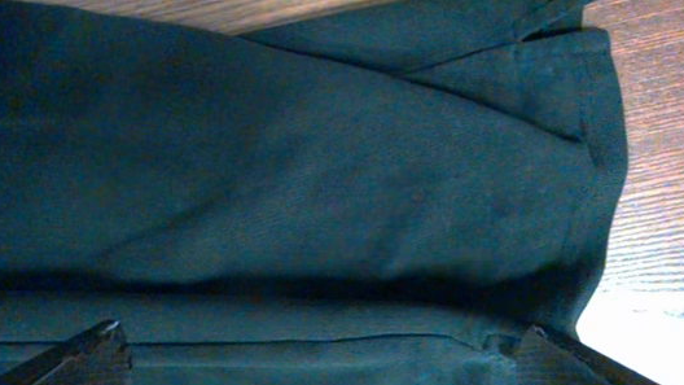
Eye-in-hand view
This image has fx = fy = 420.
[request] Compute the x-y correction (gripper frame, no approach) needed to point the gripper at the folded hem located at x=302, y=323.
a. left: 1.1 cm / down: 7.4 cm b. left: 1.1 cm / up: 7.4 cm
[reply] a.
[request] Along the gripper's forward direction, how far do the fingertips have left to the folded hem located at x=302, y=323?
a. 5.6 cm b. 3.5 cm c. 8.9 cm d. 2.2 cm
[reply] c.
